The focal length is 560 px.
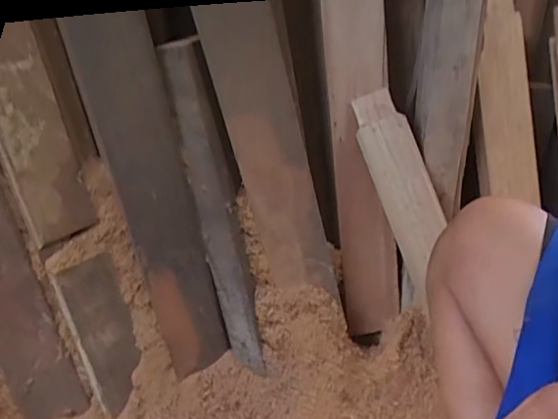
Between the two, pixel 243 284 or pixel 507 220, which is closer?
pixel 507 220

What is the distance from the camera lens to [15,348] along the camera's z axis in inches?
35.20

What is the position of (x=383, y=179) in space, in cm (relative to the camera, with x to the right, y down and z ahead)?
(16.8, -4.8, 90.5)

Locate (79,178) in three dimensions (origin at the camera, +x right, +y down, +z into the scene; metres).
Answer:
(-0.299, -0.046, 0.843)

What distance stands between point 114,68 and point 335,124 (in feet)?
1.149

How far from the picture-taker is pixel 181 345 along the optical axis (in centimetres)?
101.2

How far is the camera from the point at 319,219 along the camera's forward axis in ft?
3.163

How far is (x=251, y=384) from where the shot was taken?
1.060 meters

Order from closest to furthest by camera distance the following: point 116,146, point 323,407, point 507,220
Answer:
point 507,220 → point 116,146 → point 323,407

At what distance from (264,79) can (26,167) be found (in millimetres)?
359

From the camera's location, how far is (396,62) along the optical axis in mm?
727

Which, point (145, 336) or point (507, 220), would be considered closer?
point (507, 220)

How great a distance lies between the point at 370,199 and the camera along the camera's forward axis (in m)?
0.941

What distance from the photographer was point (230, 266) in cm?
97.4

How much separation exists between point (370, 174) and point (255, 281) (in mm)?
282

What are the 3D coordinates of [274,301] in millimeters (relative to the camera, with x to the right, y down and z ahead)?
(-8, 165, 1013)

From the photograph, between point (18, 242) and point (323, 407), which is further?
point (323, 407)

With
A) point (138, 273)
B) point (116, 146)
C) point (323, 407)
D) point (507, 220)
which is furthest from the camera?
point (323, 407)

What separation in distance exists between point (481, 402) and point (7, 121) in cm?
67.0

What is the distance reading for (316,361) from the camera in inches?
40.71

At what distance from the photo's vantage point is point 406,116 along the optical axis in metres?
0.842

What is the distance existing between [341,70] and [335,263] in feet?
1.220

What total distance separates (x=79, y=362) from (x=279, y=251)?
0.386m
